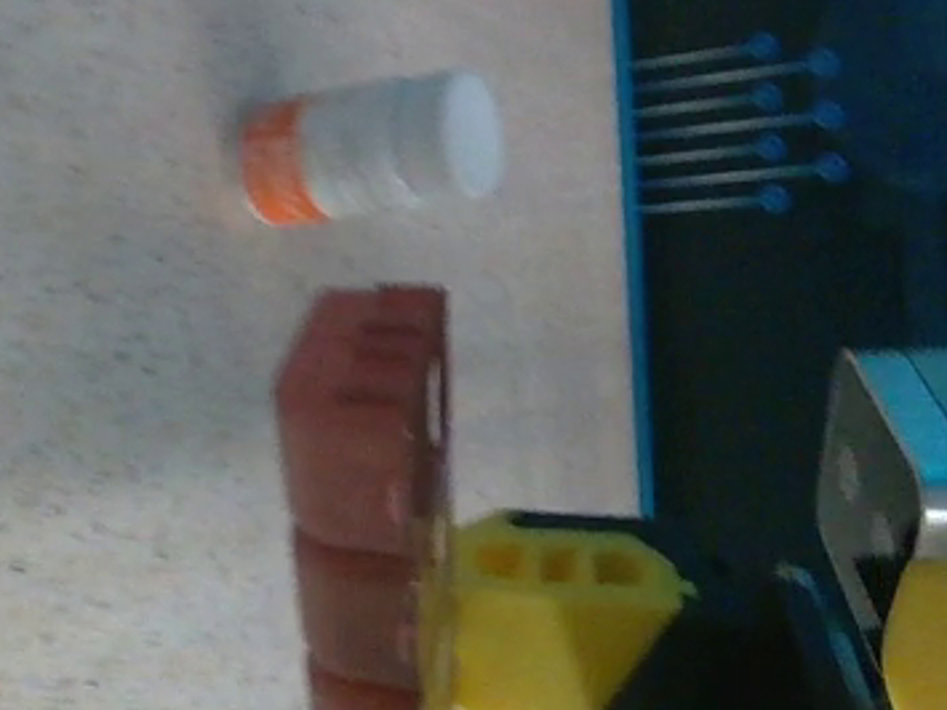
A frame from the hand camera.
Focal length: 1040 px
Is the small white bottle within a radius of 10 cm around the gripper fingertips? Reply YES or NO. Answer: NO
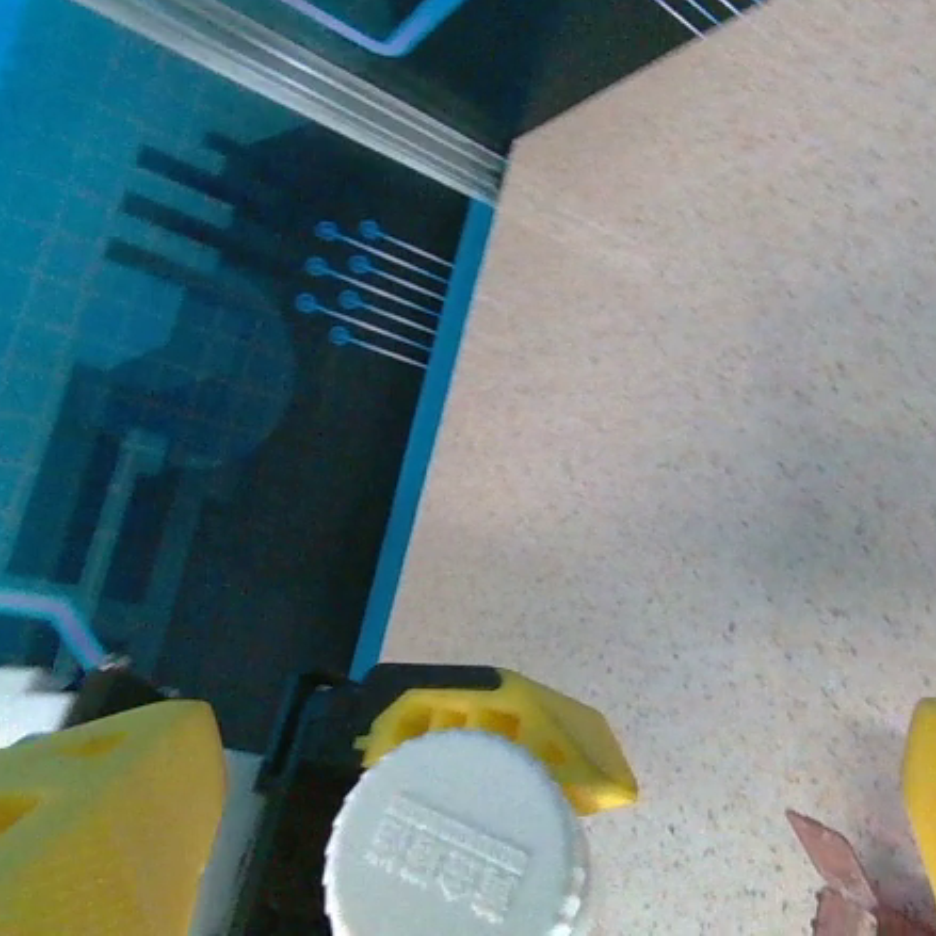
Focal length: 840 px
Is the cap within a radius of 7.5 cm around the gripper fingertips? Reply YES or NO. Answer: YES
